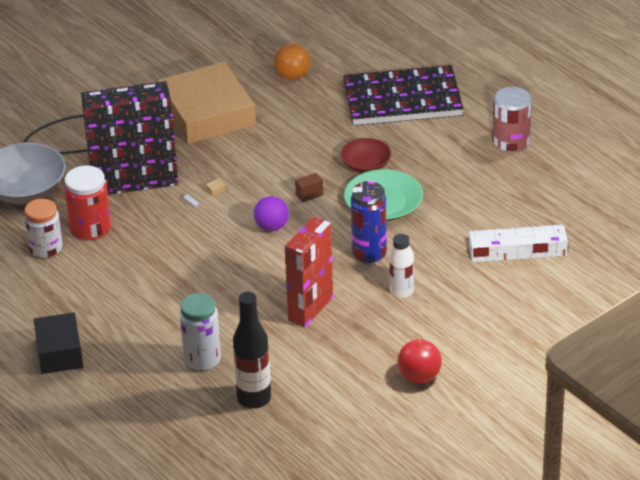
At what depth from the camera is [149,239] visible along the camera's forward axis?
14.170 feet

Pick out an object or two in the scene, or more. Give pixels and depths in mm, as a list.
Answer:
- box (58, 343): 4031 mm
- book (403, 95): 4615 mm

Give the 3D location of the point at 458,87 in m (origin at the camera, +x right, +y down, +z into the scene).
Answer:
(0.282, -0.310, 4.657)

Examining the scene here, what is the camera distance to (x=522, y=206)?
4.36m

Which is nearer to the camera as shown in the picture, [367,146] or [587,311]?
[587,311]

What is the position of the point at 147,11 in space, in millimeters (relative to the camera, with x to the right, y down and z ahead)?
(-369, -489, 4898)

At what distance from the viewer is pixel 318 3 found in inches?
193.01

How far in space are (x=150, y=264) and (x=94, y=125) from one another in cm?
28.7

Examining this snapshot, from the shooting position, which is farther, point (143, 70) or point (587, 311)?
point (143, 70)

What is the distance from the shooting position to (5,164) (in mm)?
4466

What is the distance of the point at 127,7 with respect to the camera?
16.115 feet

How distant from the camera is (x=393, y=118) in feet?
15.00

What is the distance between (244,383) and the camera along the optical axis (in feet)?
12.89

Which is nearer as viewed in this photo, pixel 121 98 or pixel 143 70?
pixel 121 98

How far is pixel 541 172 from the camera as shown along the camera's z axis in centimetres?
443.9

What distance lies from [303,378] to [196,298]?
23.6 centimetres

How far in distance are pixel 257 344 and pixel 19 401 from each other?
44.8 cm

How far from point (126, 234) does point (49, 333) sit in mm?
350
